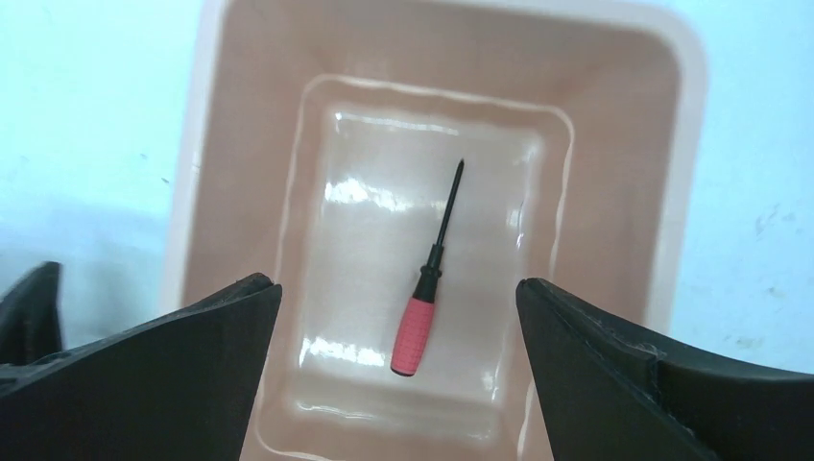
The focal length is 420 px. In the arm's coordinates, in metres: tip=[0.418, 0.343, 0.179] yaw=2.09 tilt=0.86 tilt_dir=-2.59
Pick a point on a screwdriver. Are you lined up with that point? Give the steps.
Screwdriver: pixel (429, 279)
Going straight down, the gripper lands at: (406, 250)
Offset right in the picture ≈ 0.016 m
Offset up in the picture ≈ -0.021 m
Picture right, in the arm's axes = (cos(yaw), sin(yaw)) = (cos(2.09), sin(2.09)) = (-0.496, 0.868)
Picture up, in the arm's axes = (-sin(yaw), cos(yaw)) = (-0.868, -0.496)
Move = offset right · picture right + offset up · picture up = 0.016 · (-0.496, 0.868) + (-0.021) · (-0.868, -0.496) = (0.010, 0.024) m
Target = tip + move = (0.418, 0.343) + (0.010, 0.024) = (0.428, 0.367) m
Length of the move = √(0.010² + 0.024²) = 0.026 m
Lined up (within 0.02 m)? 0.026 ≥ 0.02, so no
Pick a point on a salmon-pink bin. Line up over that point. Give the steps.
Salmon-pink bin: pixel (672, 173)
Going straight down, the gripper lands at: (406, 250)
Offset right in the picture ≈ 0.115 m
Offset up in the picture ≈ 0.042 m
Picture right, in the arm's axes = (cos(yaw), sin(yaw)) = (cos(2.09), sin(2.09)) = (-0.496, 0.868)
Picture up, in the arm's axes = (-sin(yaw), cos(yaw)) = (-0.868, -0.496)
Move = offset right · picture right + offset up · picture up = 0.115 · (-0.496, 0.868) + 0.042 · (-0.868, -0.496) = (-0.093, 0.079) m
Target = tip + move = (0.418, 0.343) + (-0.093, 0.079) = (0.325, 0.422) m
Length of the move = √((-0.093)² + 0.079²) = 0.122 m
Already lined up (within 0.02 m)? 0.122 ≥ 0.02, so no
